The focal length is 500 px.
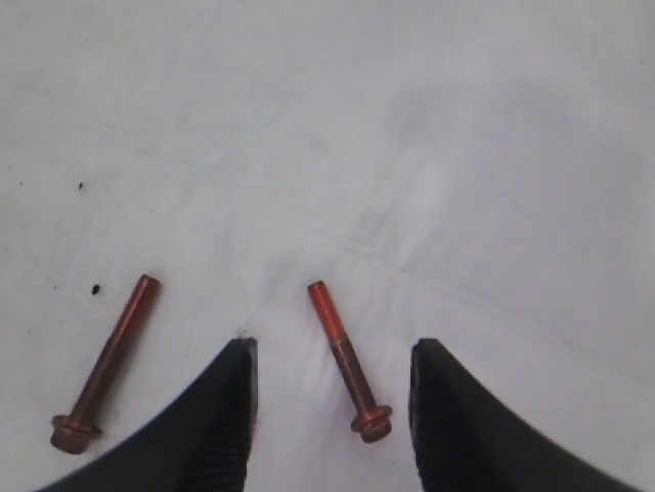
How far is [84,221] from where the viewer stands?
22.4 cm

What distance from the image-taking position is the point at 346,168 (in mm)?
249

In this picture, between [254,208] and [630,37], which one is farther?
[630,37]

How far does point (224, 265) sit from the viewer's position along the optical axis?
23.5cm

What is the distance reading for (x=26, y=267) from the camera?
0.218 m

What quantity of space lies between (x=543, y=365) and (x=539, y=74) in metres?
0.156

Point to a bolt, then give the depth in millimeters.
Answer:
[353,378], 231 millimeters

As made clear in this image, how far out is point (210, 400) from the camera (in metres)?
0.080

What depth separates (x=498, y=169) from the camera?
0.872 feet

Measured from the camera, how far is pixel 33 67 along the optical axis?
22.3 centimetres

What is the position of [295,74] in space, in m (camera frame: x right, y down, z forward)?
(-0.019, -0.073, 0.247)

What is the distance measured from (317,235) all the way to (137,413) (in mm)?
114

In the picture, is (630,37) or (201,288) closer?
(201,288)

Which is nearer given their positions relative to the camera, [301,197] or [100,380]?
[100,380]

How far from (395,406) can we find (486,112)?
158 millimetres

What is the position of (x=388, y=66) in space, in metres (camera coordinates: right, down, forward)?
(0.028, -0.080, 0.256)

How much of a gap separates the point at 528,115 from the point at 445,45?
59 mm

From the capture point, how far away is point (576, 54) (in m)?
0.279
